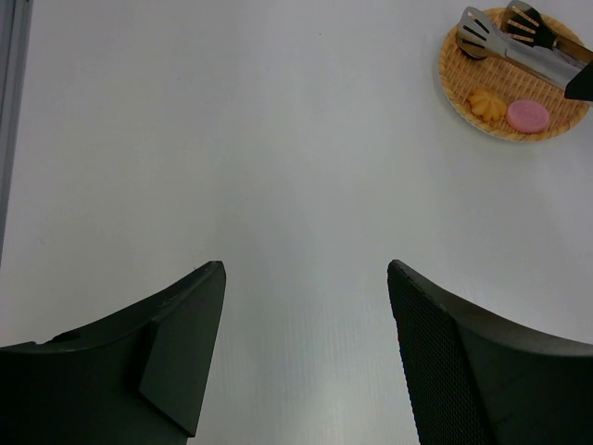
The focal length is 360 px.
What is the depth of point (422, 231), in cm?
38.8
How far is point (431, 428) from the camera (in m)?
0.097
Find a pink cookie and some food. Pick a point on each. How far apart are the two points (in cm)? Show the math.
Pink cookie: at (528, 116), depth: about 39.7 cm
Food: at (488, 106), depth: about 39.6 cm
Difference across the image: about 4.7 cm
Depth difference = 39.7 - 39.6 = 0.1 cm
Straight-line distance = sqrt(difference across the image^2 + depth difference^2) = sqrt(4.7^2 + 0.1^2) = 4.7 cm
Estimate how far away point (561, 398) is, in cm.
5.0
